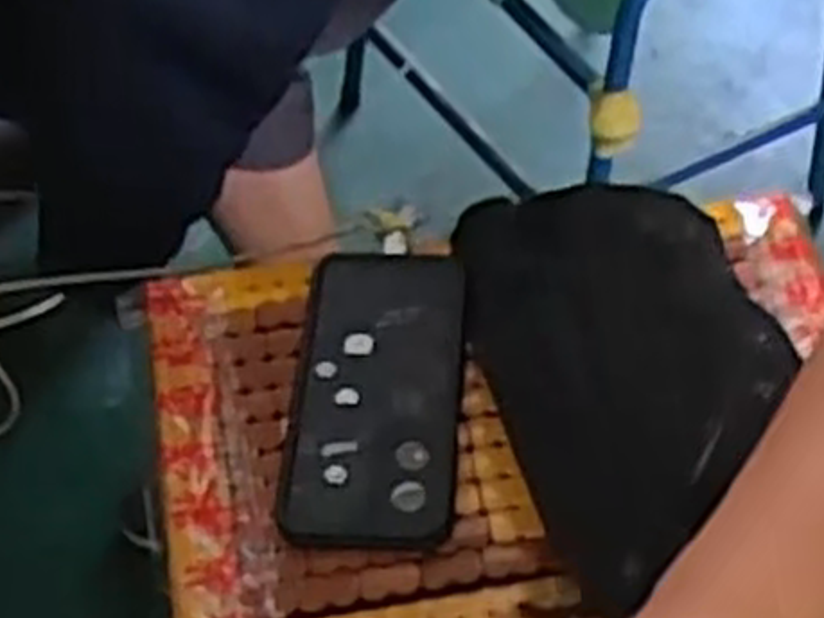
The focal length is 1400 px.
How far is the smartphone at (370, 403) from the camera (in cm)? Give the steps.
Edge pixels: (381, 253), (363, 551)
True span across the line of sight ≈ 14.5 cm
Span in pixels = √((381 − 363)² + (551 − 253)²) = 299 px
Distance from the camera = focal length × true span / span in pixels = 1400 × 14.5 / 299 = 67.9 cm
